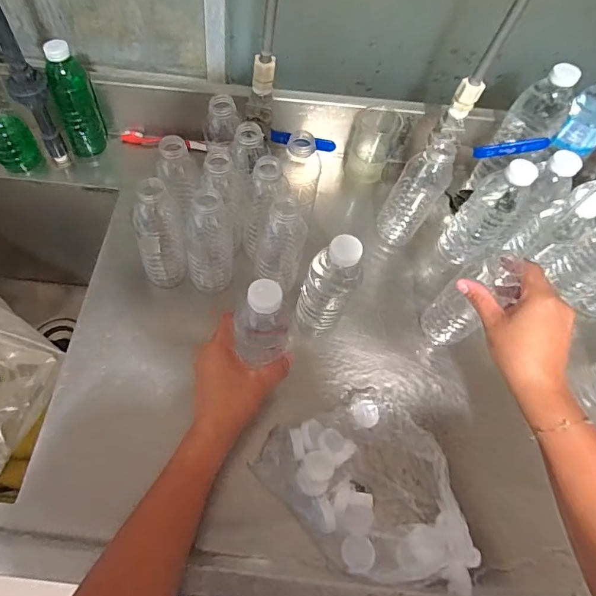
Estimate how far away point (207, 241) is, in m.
0.514
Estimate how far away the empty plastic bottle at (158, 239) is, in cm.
53.9
